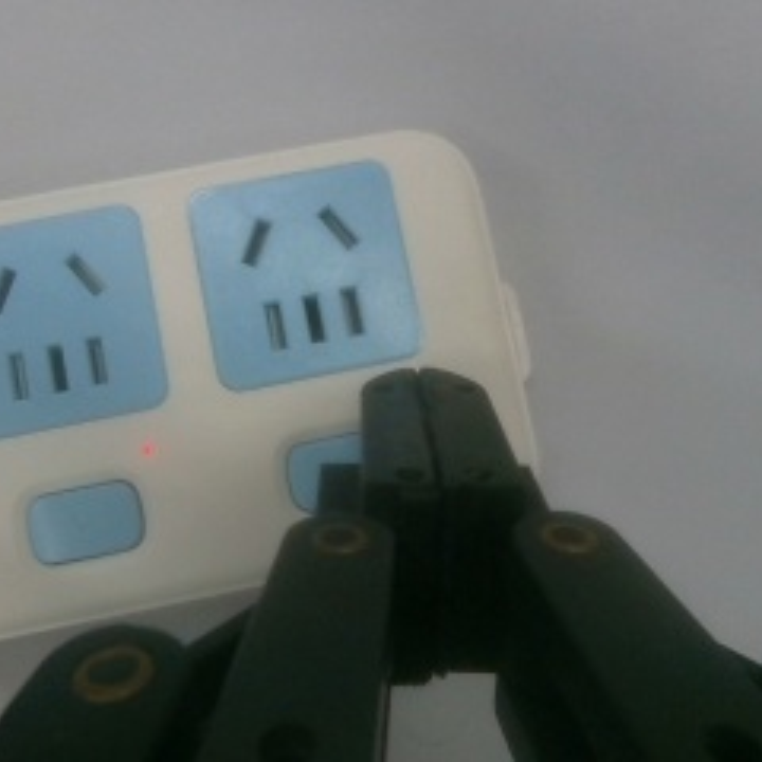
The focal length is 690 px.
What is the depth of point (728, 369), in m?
0.148
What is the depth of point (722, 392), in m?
0.147
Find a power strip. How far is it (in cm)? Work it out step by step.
Location: (20, 392)
Endpoints: (45, 194), (119, 610)
Apparent size = sqrt((119 - 45)^2 + (610 - 194)^2) = 423 px
Real size: about 6.8 cm
Depth = focal length * real size / apparent size = 690 * 6.8 / 423 = 11.1 cm
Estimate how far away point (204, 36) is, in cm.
14.8
